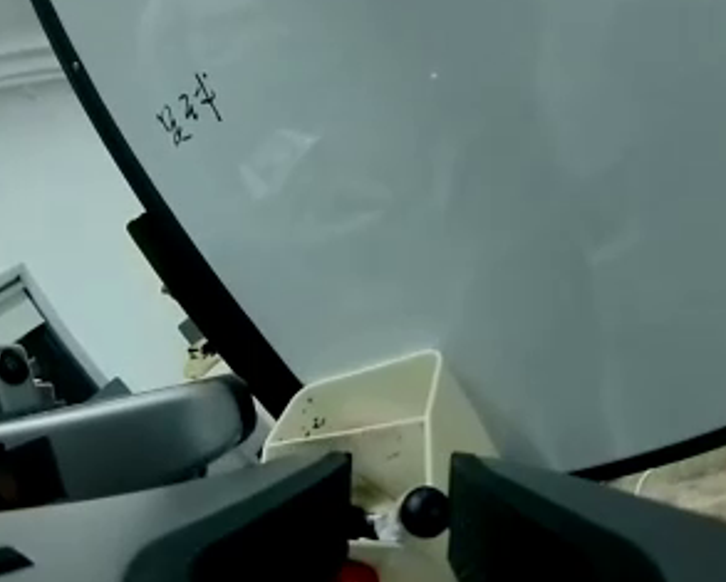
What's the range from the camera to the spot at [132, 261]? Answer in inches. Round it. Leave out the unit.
85
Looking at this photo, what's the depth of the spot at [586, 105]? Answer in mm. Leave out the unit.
129
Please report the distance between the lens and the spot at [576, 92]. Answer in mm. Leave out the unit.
128
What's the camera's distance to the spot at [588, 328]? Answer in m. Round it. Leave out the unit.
0.18
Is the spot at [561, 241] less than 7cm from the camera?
No.
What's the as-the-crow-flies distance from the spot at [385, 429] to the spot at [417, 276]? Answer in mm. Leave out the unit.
82
